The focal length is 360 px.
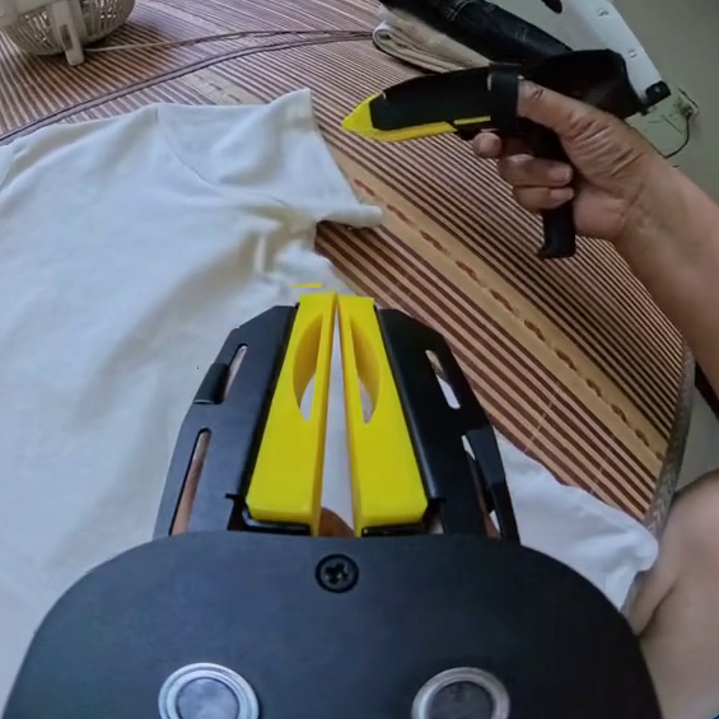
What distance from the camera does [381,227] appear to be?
0.341m

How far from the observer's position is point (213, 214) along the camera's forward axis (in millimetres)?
278

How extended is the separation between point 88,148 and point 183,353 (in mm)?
260

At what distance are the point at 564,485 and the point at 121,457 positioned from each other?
0.347m

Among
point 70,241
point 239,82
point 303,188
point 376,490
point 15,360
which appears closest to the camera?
point 376,490

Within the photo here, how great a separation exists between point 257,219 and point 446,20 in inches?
20.59

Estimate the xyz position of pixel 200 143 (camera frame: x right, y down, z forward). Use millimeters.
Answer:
(-167, -224, 308)

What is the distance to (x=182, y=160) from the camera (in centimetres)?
29.3

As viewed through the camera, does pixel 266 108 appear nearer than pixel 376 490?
No

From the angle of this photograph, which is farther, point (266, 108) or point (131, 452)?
point (266, 108)

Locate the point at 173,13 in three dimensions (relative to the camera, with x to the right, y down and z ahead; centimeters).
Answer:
(-38.9, -72.5, 46.1)

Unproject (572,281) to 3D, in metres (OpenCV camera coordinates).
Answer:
(0.263, -0.086, 0.395)

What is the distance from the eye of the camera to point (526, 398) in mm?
319

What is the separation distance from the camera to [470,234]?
37.2 cm

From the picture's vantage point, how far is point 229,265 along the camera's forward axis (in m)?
0.269

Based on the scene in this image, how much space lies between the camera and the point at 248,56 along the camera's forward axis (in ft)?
1.381

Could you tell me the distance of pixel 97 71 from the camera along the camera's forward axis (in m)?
0.344

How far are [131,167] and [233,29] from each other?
0.474 m

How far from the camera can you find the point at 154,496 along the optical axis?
20.3 centimetres

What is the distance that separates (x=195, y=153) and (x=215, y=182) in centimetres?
5.4

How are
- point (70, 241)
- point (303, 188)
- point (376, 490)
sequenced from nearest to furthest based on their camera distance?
point (376, 490), point (70, 241), point (303, 188)

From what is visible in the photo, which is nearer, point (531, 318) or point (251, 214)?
point (251, 214)

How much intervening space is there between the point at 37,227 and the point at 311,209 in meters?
0.256
